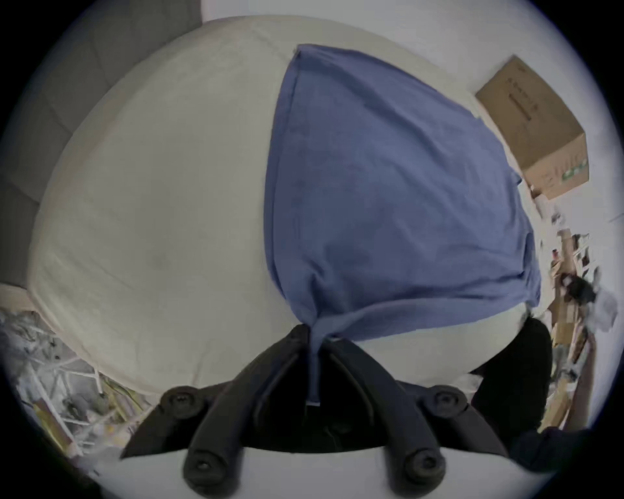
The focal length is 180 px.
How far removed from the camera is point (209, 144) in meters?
0.137

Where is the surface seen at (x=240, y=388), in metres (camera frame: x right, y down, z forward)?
(-0.026, 0.051, 0.052)

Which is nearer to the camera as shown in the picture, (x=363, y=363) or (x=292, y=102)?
(x=363, y=363)

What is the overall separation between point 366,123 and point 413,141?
0.200 feet

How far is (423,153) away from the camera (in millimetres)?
174

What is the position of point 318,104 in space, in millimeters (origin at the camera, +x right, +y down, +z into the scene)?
(7, -167, 167)

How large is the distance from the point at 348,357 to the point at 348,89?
27.0 centimetres

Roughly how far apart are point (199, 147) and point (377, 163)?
6.90 inches

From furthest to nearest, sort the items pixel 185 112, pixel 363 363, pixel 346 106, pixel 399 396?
pixel 346 106 > pixel 185 112 > pixel 363 363 > pixel 399 396

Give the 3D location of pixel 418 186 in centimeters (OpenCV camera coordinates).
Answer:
(11.3, -6.8, 16.8)

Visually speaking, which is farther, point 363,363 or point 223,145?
point 223,145

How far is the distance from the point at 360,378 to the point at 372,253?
0.134 m

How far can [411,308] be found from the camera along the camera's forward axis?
0.172 metres

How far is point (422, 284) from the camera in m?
0.179

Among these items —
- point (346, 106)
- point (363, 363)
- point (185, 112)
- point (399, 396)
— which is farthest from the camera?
point (346, 106)

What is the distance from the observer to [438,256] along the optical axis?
0.587 ft

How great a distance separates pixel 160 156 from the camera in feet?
0.408

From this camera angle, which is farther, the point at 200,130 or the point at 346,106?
the point at 346,106

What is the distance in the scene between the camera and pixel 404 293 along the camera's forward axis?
178mm

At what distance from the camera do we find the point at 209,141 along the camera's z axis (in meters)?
0.137

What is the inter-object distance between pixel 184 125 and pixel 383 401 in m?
0.252

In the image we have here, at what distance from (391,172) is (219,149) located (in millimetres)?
169

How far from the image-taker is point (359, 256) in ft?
0.583
